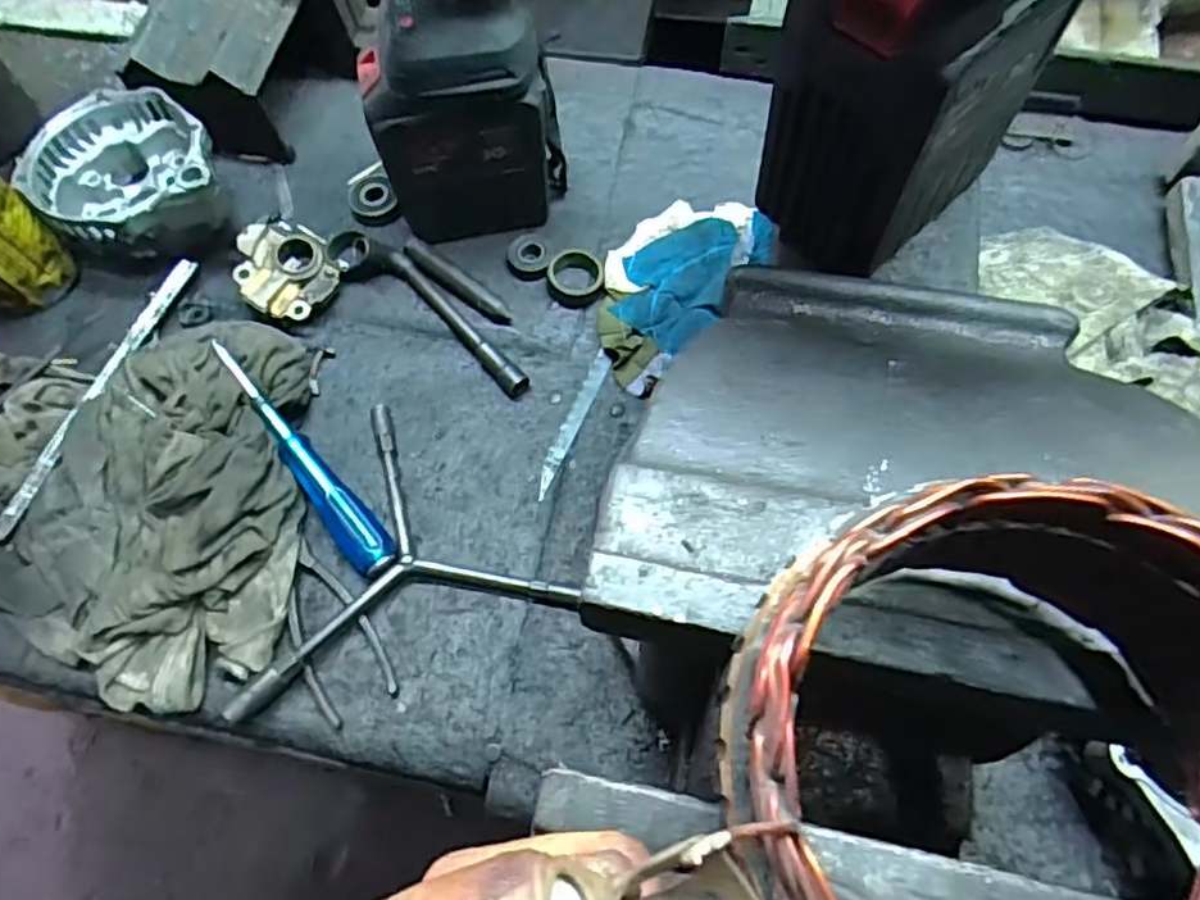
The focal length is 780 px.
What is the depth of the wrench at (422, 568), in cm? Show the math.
Edges: (223, 718), (578, 592)
Actual span across the line of sight ≈ 24.0 cm
Span in pixels = √((578 - 223)² + (718 - 592)²) = 377 px
Distance from the camera = focal length · actual span / span in pixels = 780 · 24.0 / 377 = 49.7 cm
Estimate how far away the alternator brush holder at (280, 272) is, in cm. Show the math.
Edges: (232, 272), (341, 271)
Actual span across the line of sight ≈ 8.0 cm
Span in pixels = √((341 - 232)² + (272 - 271)²) = 109 px
Distance from the camera = focal length · actual span / span in pixels = 780 · 8.0 / 109 = 57.2 cm
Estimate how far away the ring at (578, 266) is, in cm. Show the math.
Edges: (575, 248), (575, 308)
Actual span across the line of sight ≈ 4.3 cm
Span in pixels = 308 - 248 = 60 px
Distance from the camera = focal length · actual span / span in pixels = 780 · 4.3 / 60 = 55.9 cm
